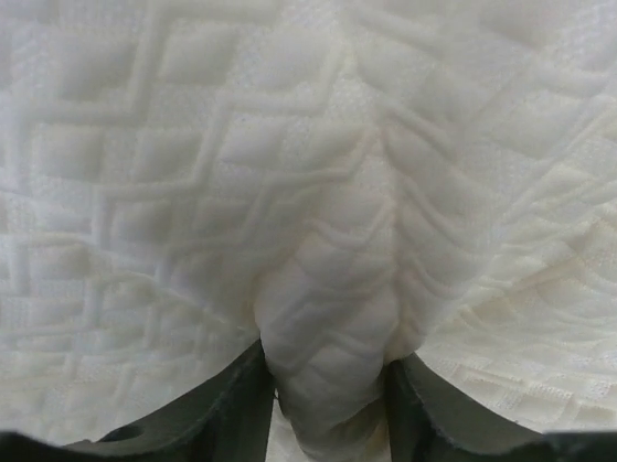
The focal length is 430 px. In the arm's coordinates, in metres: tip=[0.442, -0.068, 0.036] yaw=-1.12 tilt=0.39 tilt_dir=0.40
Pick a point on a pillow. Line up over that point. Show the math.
Pillow: pixel (332, 332)
Going straight down, the gripper lands at: (331, 339)
Error right in the picture ≈ 0.001 m
Error up in the picture ≈ 0.021 m
Picture right, in the arm's axes = (cos(yaw), sin(yaw)) = (cos(-1.12), sin(-1.12)) = (0.436, -0.900)
Picture up, in the arm's axes = (-sin(yaw), cos(yaw)) = (0.900, 0.436)
Move = error right × picture right + error up × picture up = 0.001 × (0.436, -0.900) + 0.021 × (0.900, 0.436) = (0.019, 0.008) m
Target = tip + move = (0.442, -0.068) + (0.019, 0.008) = (0.461, -0.060) m
Distance to move = √(0.019² + 0.008²) = 0.021 m
Already lined up (within 0.02 m)? 0.021 ≥ 0.02, so no
